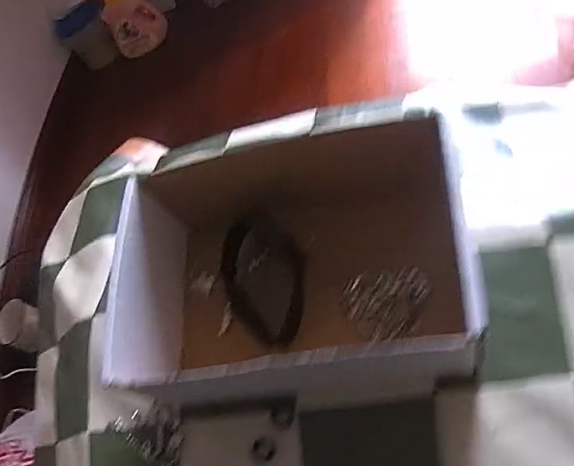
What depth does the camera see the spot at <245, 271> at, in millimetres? 317 mm
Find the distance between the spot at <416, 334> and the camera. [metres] 0.263 m
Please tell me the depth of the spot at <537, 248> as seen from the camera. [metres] 0.268 m
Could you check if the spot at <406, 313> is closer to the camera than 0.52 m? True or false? true
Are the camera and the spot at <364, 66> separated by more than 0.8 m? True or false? true
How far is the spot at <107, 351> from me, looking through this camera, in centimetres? 24.5 cm
